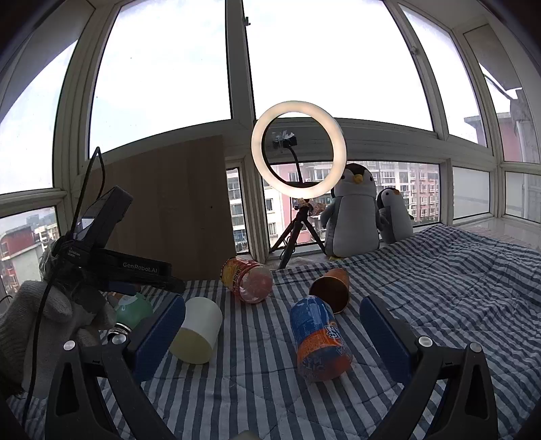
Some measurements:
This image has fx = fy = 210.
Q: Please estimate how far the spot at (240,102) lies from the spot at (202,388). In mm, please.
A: 686mm
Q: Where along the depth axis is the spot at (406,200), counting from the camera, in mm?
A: 731mm
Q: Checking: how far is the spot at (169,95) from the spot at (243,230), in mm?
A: 534mm
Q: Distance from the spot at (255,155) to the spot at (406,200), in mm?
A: 645mm
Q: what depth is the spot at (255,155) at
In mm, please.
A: 532mm
